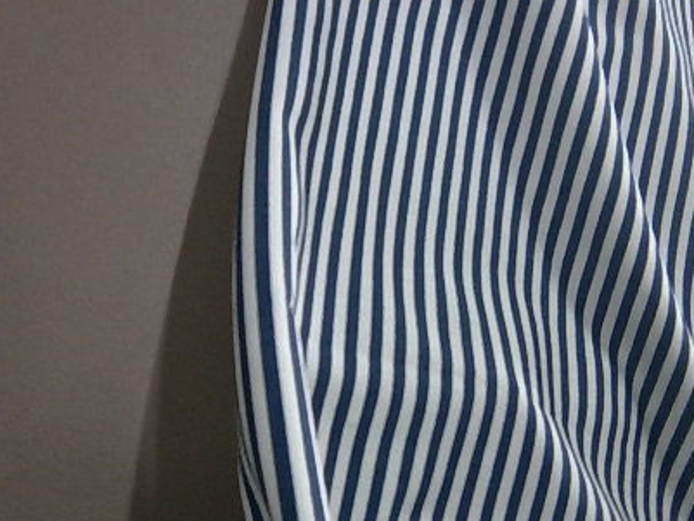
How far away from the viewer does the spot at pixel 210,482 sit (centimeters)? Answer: 17.1 cm
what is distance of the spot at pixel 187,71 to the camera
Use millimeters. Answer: 192 mm
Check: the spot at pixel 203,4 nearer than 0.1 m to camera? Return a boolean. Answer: false
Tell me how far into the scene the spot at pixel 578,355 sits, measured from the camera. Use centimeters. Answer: 22.9 cm
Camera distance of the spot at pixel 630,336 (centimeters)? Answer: 23.8 cm
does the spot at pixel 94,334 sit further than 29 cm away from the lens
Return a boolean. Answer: false
